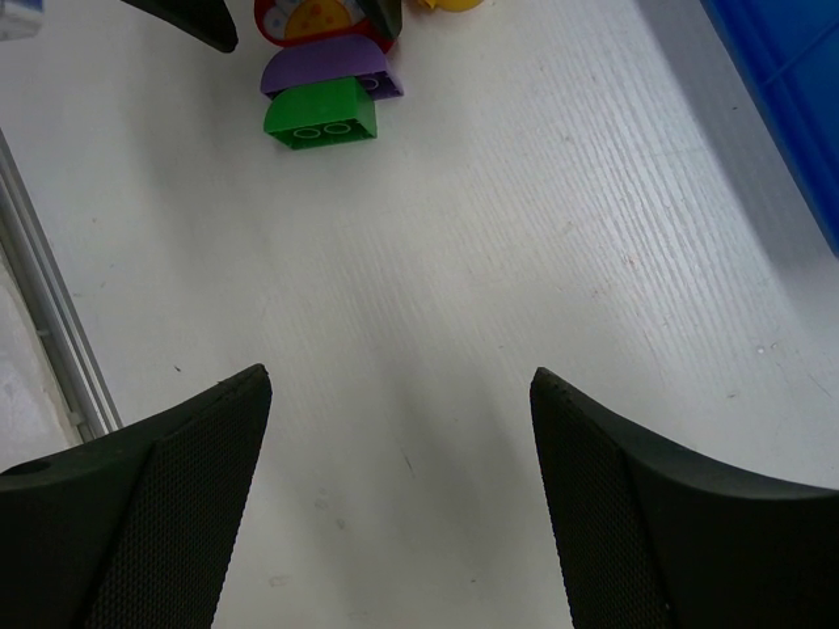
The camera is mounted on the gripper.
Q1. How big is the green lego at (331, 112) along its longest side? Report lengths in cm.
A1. Based on the photo, the length of the green lego at (331, 112) is estimated at 5.4 cm.

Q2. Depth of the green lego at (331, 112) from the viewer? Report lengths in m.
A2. Measured from the camera, the green lego at (331, 112) is 0.239 m away.

